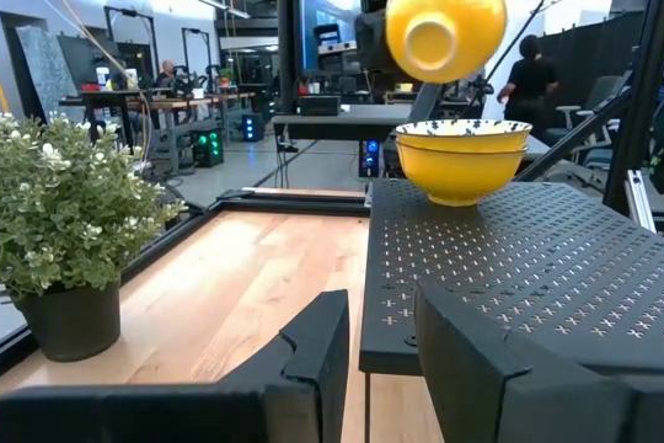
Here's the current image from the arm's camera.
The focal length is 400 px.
Prompt: Suppose you trimmed away the right half of the picture. Would most of the potted plant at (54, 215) remain?
Response: yes

Prompt: Hooking the potted plant and towing it rightward across the picture would take it which way, toward the centre or away from the centre?
Response: toward the centre

Prompt: If the camera pans steadily, which direction, left or right, makes the bowl at (458, 177) drop out of view soonest?
Response: left

Prompt: In standard image coordinates, is the x value of the bowl at (458, 177) greater than half the image width?
Response: yes

